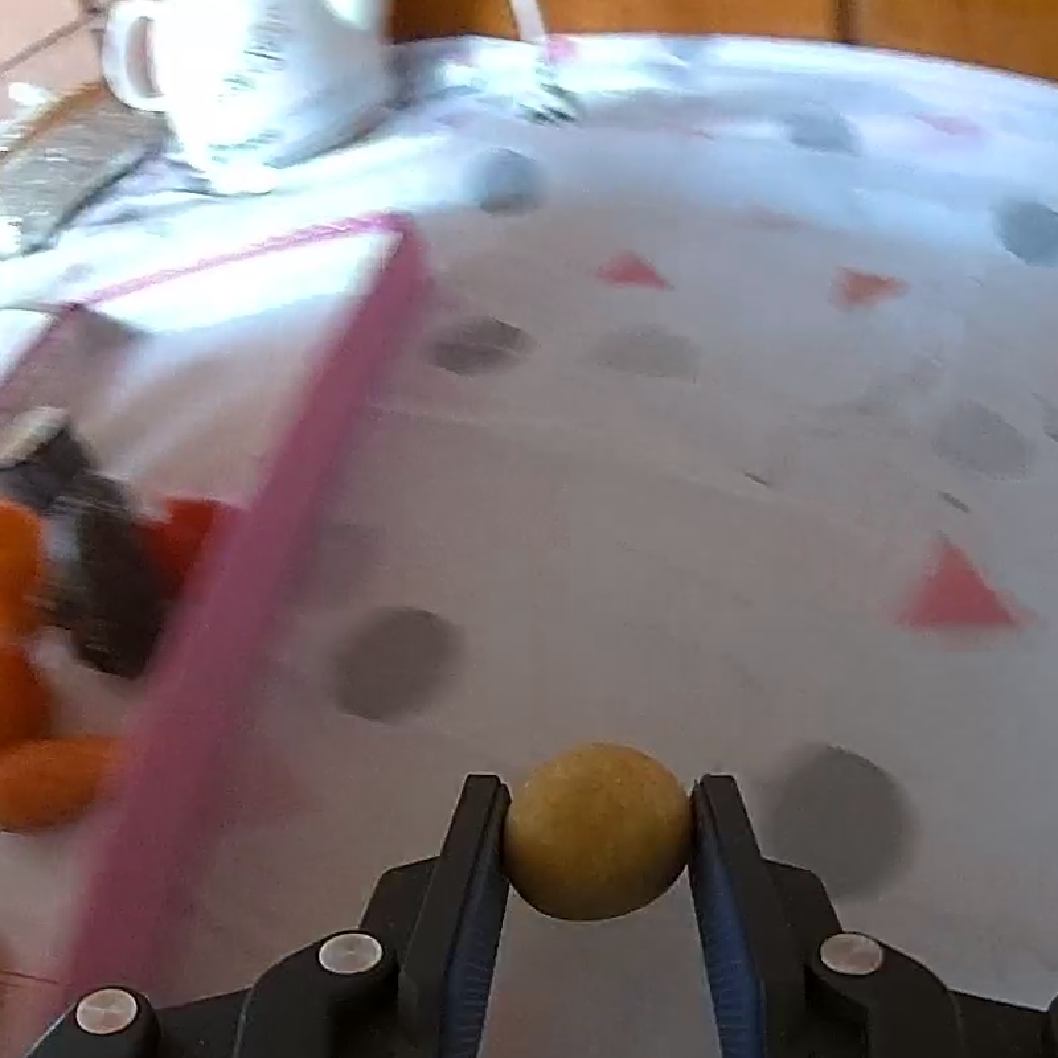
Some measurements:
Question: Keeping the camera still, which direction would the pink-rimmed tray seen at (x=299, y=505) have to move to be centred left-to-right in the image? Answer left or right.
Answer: right

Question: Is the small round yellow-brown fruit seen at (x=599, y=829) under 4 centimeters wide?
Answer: yes

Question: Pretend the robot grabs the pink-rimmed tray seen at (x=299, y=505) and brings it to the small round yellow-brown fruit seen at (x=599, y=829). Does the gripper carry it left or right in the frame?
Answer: right

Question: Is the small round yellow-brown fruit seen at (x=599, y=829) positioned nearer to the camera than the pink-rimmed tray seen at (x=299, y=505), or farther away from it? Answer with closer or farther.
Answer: closer

